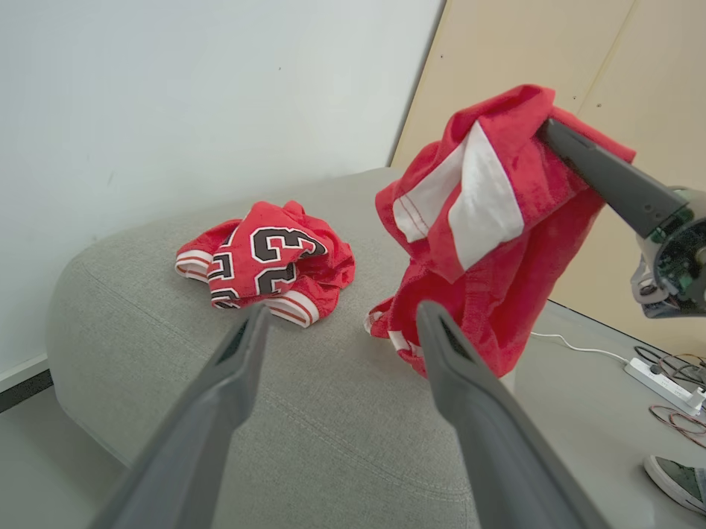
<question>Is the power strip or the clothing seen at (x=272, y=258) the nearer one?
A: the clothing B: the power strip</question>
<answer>A</answer>
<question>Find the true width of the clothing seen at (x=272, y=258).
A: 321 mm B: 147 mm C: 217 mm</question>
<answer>B</answer>
